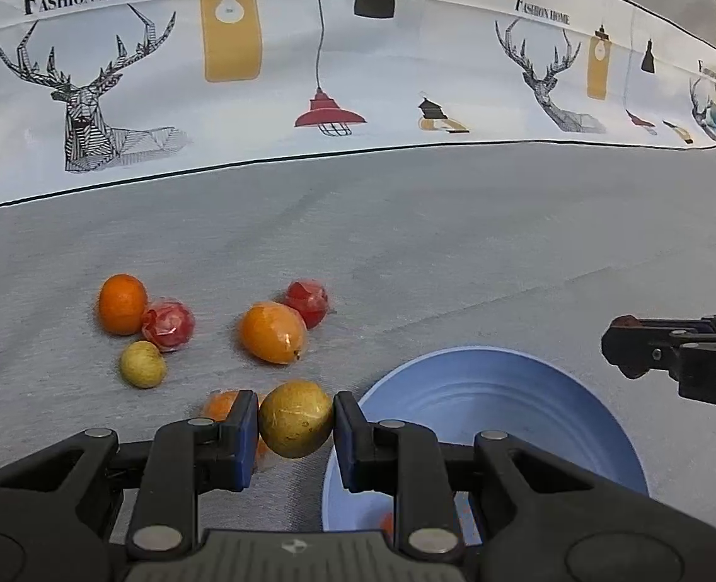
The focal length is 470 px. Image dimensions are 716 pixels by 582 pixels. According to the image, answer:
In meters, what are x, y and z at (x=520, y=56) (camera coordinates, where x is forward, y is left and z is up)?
(0.612, -0.251, 0.344)

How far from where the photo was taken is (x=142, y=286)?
0.268 m

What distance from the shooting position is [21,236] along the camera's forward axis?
0.304m

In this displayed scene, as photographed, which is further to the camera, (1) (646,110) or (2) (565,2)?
(1) (646,110)

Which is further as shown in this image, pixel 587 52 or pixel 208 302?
pixel 587 52

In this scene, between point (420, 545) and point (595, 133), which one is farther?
point (595, 133)

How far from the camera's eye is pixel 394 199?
1.369 ft

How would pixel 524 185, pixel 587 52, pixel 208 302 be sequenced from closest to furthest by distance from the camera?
pixel 208 302 → pixel 524 185 → pixel 587 52

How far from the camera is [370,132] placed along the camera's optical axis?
494 millimetres

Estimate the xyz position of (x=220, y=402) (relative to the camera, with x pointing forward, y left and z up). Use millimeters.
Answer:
(229, 69, -57)

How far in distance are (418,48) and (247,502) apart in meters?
0.535

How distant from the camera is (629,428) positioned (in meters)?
0.297

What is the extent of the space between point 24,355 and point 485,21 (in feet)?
2.127

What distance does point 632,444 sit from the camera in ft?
0.829

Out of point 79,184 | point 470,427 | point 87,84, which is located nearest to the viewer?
point 470,427

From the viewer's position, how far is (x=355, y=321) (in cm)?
32.1

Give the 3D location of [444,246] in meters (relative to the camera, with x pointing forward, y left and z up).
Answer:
(0.388, -0.072, 0.036)

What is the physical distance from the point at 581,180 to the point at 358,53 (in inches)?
12.09

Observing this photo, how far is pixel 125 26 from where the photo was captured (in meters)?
0.392

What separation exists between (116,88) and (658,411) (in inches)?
22.47

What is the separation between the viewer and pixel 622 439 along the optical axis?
25.9 centimetres

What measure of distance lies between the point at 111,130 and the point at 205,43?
0.434ft

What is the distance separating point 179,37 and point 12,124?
19.8 centimetres
